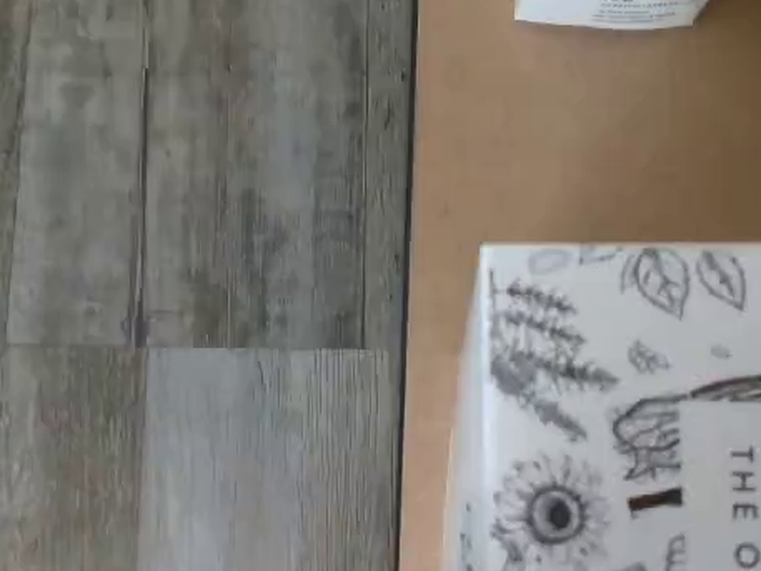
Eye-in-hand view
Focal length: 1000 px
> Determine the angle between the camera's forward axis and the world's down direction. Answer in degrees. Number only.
9
